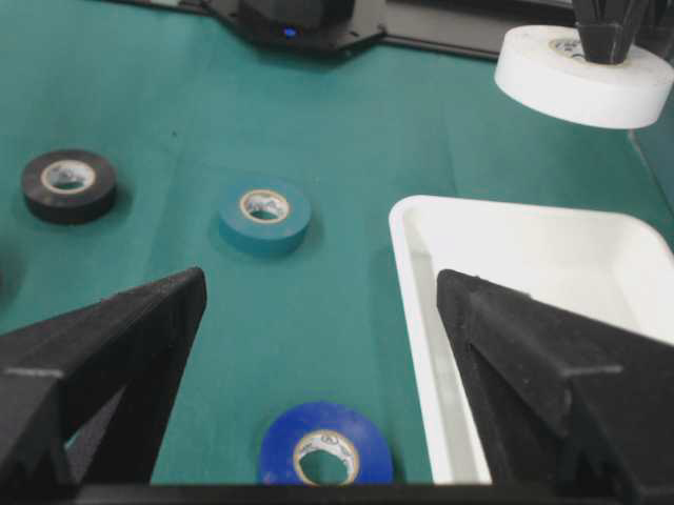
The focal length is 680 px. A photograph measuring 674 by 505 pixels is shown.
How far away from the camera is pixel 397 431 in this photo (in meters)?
0.405

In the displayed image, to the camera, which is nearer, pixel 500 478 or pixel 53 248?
pixel 500 478

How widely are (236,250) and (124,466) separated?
0.374 metres

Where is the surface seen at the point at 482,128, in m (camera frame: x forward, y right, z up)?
(0.662, 0.142, 0.127)

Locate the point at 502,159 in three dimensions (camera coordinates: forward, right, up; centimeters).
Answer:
(63.0, 15.4, 9.3)

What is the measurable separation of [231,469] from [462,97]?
0.470 m

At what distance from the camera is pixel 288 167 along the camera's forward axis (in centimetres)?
56.5

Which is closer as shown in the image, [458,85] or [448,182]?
[448,182]

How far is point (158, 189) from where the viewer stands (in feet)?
1.702

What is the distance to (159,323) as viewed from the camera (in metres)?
0.124

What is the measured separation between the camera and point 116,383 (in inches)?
4.17

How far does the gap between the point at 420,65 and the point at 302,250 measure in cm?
32.7

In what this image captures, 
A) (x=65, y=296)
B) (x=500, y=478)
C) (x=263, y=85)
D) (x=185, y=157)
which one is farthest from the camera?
(x=263, y=85)

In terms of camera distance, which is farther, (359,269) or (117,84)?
(117,84)

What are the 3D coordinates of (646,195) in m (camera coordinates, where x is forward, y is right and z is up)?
(0.629, 0.286, 0.060)

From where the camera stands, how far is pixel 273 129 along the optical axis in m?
0.600

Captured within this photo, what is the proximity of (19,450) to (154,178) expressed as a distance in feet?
1.538

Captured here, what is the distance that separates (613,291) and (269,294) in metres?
0.269

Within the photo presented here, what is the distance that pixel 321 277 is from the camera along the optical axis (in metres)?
0.483

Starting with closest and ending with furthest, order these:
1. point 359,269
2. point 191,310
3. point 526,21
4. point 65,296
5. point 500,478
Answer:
1. point 500,478
2. point 191,310
3. point 65,296
4. point 359,269
5. point 526,21

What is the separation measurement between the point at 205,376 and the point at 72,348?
1.041ft

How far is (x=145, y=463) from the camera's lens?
0.121 m

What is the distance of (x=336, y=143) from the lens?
0.602 meters
